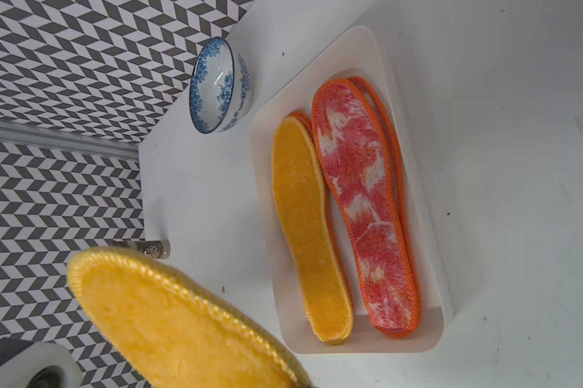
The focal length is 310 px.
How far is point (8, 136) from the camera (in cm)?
64.3
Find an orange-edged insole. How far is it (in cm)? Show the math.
Location: (353, 132)
Opposite edges: (340, 78), (403, 335)
Size in the image = √((403 - 340)² + (335 - 78)²) = 265 px
True size ≈ 23.0 cm
Distance from the camera = focal length × true size / size in the image = 310 × 23.0 / 265 = 26.9 cm
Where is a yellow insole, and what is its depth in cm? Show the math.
Location: (298, 180)
Opposite edges: (283, 120), (333, 341)
Size in the image = √((333 - 283)² + (341 - 120)²) = 227 px
True size ≈ 23.2 cm
Distance from the camera = focal length × true size / size in the image = 310 × 23.2 / 227 = 31.7 cm
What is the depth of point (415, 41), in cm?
27.6
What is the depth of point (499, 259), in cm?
23.0
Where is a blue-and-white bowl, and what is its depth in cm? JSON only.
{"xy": [218, 84], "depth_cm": 47.5}
